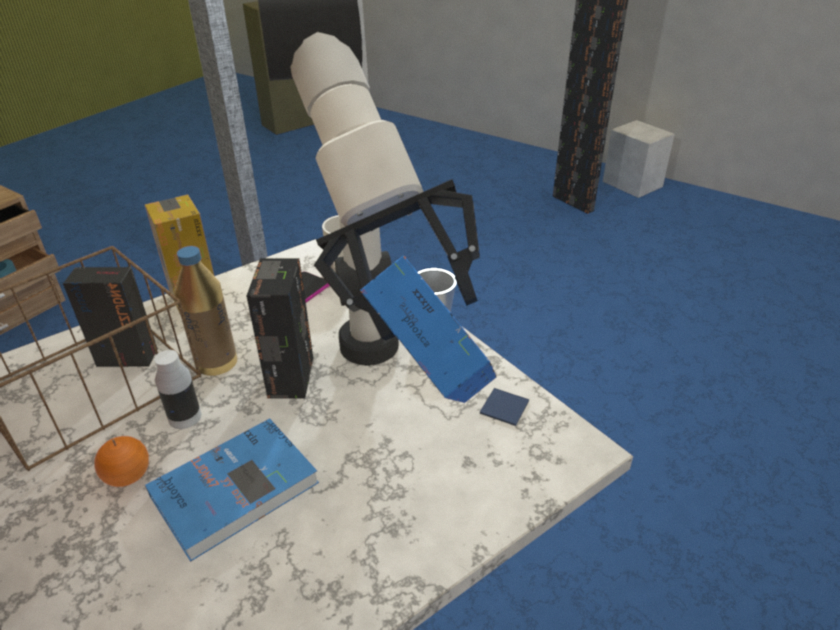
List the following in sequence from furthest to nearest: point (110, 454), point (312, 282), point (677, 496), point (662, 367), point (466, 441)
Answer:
point (662, 367), point (677, 496), point (312, 282), point (466, 441), point (110, 454)

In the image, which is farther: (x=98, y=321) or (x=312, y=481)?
(x=98, y=321)

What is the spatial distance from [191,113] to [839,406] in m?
3.657

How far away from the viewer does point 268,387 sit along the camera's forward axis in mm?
973

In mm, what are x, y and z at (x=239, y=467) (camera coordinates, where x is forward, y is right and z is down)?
(855, -229, 194)

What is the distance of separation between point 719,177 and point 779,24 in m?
0.689

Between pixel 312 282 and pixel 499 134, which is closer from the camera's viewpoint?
pixel 312 282

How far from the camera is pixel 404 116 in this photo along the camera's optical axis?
157.07 inches

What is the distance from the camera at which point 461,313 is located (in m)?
2.432

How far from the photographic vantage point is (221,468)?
2.798ft

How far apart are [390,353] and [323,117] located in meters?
0.556

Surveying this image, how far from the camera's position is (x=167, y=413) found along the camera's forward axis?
0.926m

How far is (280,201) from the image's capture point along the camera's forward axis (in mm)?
3143

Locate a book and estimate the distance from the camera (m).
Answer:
(230, 487), 0.829 m

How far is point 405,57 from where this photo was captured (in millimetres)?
3809

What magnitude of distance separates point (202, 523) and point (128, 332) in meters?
0.357

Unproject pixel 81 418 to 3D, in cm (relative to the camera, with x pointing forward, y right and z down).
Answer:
(95.9, -48.3, 14.8)

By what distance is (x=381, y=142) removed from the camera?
20.26 inches
